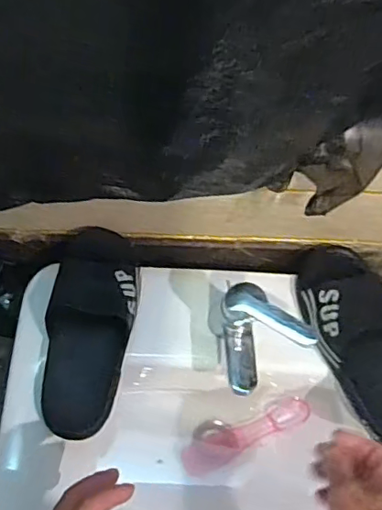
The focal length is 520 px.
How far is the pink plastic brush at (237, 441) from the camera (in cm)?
71.8
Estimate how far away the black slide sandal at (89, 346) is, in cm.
66.0
